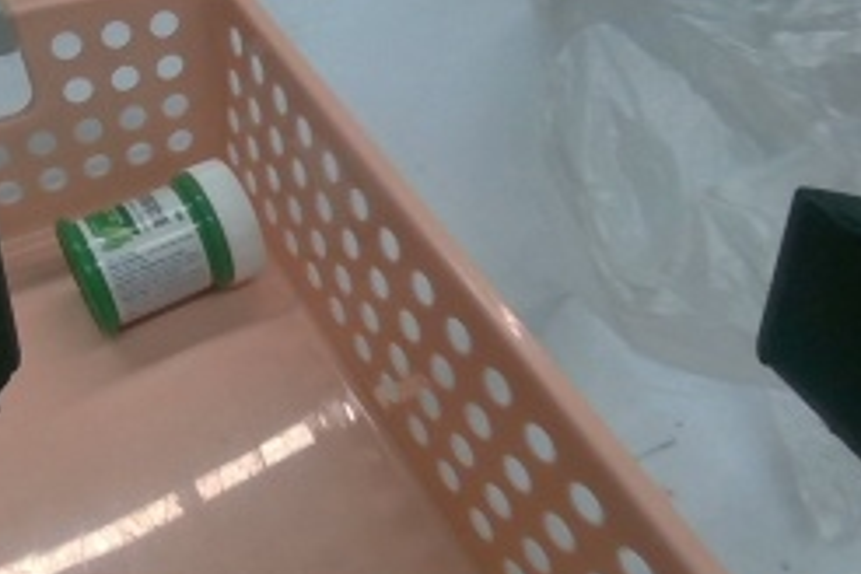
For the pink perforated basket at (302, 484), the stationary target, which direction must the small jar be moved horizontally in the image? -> right
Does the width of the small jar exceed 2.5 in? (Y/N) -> N
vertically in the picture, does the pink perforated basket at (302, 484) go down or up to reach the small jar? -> up
